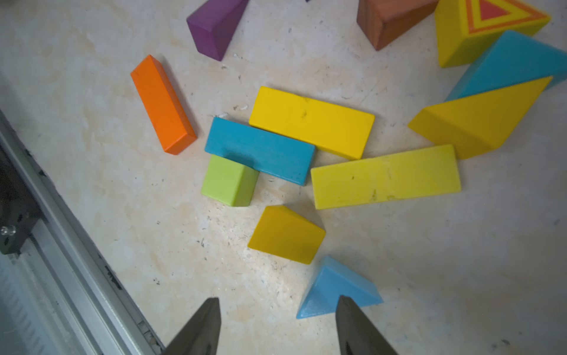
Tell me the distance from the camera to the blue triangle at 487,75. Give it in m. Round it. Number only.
0.11
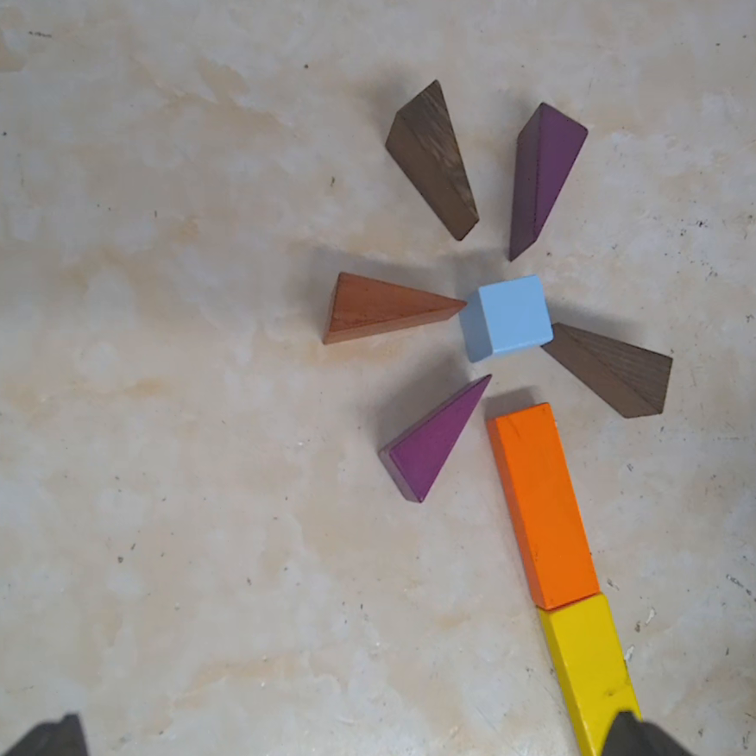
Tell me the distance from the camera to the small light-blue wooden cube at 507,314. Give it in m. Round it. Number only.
0.26
